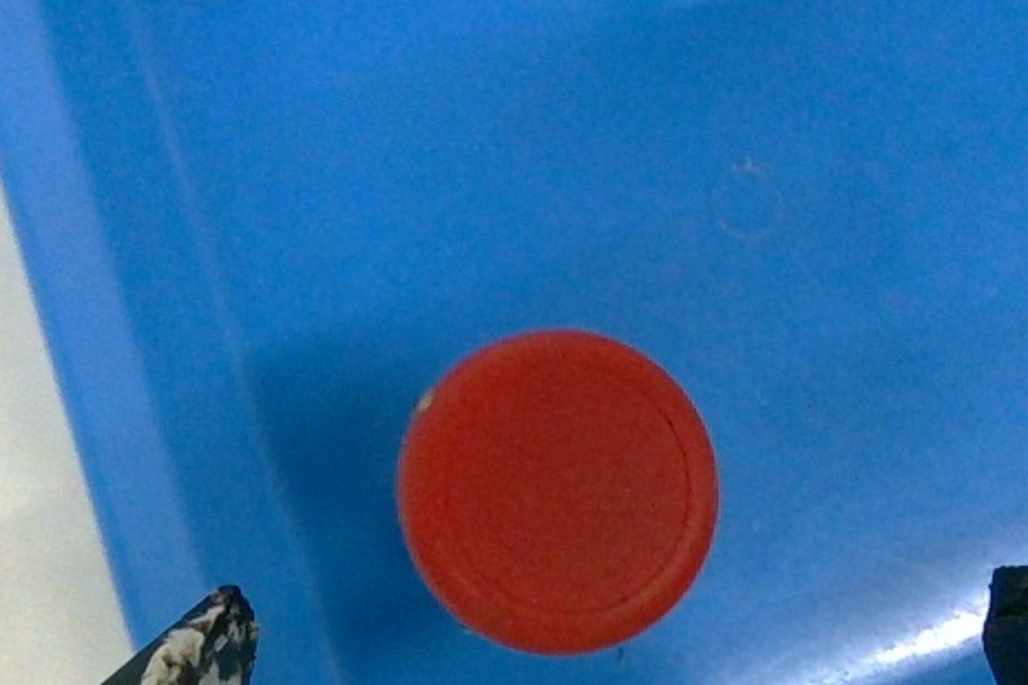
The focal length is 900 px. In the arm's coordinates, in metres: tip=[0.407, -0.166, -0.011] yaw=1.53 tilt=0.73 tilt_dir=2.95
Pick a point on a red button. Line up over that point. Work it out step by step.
Red button: pixel (556, 491)
Spot straight below the gripper: (622, 615)
Gap right in the picture ≈ -0.007 m
Gap up in the picture ≈ 0.015 m
Picture right, in the arm's axes = (cos(yaw), sin(yaw)) = (cos(1.53), sin(1.53)) = (0.041, 0.999)
Picture up, in the arm's axes = (-sin(yaw), cos(yaw)) = (-0.999, 0.041)
Move = gap right * picture right + gap up * picture up = -0.007 * (0.041, 0.999) + 0.015 * (-0.999, 0.041) = (-0.015, -0.006) m
Target = tip + move = (0.407, -0.166) + (-0.015, -0.006) = (0.392, -0.172) m
Length of the move = sqrt((-0.015)^2 + (-0.006)^2) = 0.016 m
Lined up before the move (within 0.02 m)? 0.016 < 0.02, so yes
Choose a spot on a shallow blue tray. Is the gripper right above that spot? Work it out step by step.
Shallow blue tray: pixel (931, 259)
Spot straight below the gripper: (622, 615)
Gap right in the picture ≈ 0.089 m
Gap up in the picture ≈ 0.074 m
Picture right, in the arm's axes = (cos(yaw), sin(yaw)) = (cos(1.53), sin(1.53)) = (0.041, 0.999)
Picture up, in the arm's axes = (-sin(yaw), cos(yaw)) = (-0.999, 0.041)
Move = gap right * picture right + gap up * picture up = 0.089 * (0.041, 0.999) + 0.074 * (-0.999, 0.041) = (-0.070, 0.092) m
Target = tip + move = (0.407, -0.166) + (-0.070, 0.092) = (0.337, -0.074) m
Length of the move = sqrt((-0.070)^2 + 0.092^2) = 0.116 m
Lined up (within 0.02 m)? 0.116 >= 0.02, so no
